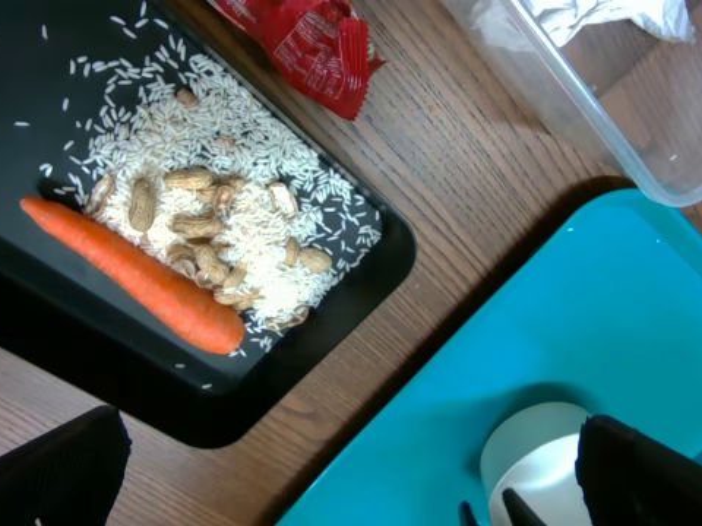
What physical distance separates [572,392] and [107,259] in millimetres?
337

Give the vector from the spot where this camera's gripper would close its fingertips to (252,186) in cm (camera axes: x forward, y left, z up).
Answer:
(16.3, 5.3, 7.6)

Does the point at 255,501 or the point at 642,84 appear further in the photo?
the point at 255,501

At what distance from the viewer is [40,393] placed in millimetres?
303

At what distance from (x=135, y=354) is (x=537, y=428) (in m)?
0.283

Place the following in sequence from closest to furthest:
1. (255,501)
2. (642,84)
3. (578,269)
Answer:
(642,84)
(578,269)
(255,501)

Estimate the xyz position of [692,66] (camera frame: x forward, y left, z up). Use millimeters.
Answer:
(274, -200, 115)

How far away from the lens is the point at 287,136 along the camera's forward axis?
254 mm

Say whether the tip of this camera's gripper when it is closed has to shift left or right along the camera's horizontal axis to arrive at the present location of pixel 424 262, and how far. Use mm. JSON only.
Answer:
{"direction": "right", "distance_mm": 47}

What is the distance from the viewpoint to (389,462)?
36.8cm

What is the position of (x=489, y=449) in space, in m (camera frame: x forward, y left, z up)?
(0.365, -0.107, -0.144)

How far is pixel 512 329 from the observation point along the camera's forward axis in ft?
1.086

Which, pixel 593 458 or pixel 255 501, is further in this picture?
pixel 255 501

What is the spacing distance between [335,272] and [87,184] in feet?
0.472

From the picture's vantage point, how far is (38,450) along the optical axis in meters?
0.072

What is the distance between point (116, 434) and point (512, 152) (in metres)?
0.255

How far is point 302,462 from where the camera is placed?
1.176ft

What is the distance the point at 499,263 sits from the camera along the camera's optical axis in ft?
1.018

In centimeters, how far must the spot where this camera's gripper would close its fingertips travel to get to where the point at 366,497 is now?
32.5

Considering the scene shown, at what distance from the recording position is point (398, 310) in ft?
1.031

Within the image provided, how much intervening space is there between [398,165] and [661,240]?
0.632 feet

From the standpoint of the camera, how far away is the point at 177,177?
248 millimetres

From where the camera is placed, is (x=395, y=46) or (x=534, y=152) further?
(x=534, y=152)

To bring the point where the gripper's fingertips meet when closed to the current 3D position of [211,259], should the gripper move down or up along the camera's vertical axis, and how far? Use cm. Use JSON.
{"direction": "up", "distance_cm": 3.6}

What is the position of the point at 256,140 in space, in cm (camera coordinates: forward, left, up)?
(25.2, 5.0, 6.5)

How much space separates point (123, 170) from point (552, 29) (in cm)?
23.1

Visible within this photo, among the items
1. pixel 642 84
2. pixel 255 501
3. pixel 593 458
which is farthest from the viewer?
pixel 255 501
